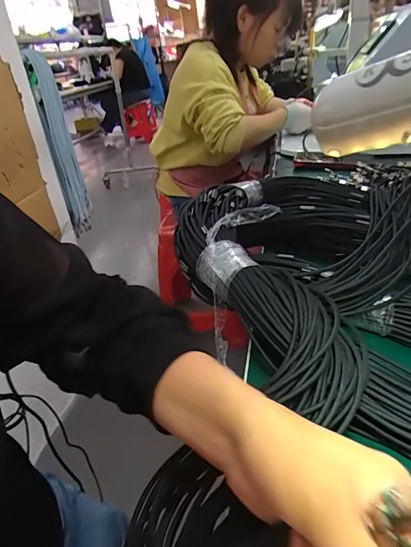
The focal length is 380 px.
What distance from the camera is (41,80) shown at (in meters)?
1.568

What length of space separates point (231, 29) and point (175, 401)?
1.125m

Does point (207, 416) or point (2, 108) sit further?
point (2, 108)

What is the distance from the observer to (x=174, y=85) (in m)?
1.052

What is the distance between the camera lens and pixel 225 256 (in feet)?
1.309

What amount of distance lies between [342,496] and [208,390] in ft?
0.307

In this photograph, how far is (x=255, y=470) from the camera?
188 millimetres

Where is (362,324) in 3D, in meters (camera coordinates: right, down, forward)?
(0.154, 0.050, 0.375)

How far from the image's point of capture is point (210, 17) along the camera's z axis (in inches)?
43.69

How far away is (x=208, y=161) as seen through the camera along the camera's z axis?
1.071 meters

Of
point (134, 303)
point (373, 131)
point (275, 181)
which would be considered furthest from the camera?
point (275, 181)

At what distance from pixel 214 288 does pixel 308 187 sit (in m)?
0.247

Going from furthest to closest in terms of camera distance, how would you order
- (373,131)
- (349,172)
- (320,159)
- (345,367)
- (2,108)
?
1. (2,108)
2. (320,159)
3. (349,172)
4. (345,367)
5. (373,131)

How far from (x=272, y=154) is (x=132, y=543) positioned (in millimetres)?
942

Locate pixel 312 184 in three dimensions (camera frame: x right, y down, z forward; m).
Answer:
(0.156, -0.130, 0.557)

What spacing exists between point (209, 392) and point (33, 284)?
0.491 feet

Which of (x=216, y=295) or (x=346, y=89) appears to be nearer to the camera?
(x=346, y=89)

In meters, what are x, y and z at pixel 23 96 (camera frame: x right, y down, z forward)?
(-0.498, -0.485, 1.049)

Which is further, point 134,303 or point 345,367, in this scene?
point 134,303

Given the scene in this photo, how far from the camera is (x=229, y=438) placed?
213mm

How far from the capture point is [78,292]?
0.309 m

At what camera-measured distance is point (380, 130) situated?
0.103 meters

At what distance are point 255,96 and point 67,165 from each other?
914 millimetres
